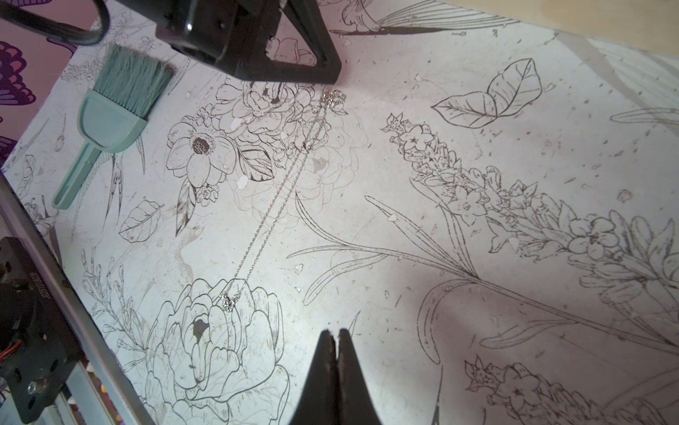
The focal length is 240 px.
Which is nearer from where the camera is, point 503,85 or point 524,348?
point 524,348

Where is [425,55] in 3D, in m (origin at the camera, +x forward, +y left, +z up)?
(0.181, -0.070, 0.108)

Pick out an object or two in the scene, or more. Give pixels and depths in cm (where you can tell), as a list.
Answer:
- teal brush (110, 110): 28.0 cm
- silver necklace (280, 192)

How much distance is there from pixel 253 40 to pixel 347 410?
14.5cm

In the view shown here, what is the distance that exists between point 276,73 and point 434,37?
12.9 cm

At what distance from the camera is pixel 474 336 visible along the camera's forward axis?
135 mm

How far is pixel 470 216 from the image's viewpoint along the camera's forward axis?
5.85 inches

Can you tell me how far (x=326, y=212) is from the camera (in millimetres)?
178

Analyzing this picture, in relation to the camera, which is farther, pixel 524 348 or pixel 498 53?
pixel 498 53

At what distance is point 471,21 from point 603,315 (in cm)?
19.1

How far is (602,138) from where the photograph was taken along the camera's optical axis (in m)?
0.136

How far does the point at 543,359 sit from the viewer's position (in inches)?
4.88

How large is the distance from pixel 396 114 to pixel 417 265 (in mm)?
103

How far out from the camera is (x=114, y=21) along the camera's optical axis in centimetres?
33.8

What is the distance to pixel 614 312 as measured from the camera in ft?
0.392

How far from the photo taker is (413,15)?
19.2cm

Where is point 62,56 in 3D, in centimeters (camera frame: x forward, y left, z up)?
(39.9, 45.3, 23.7)
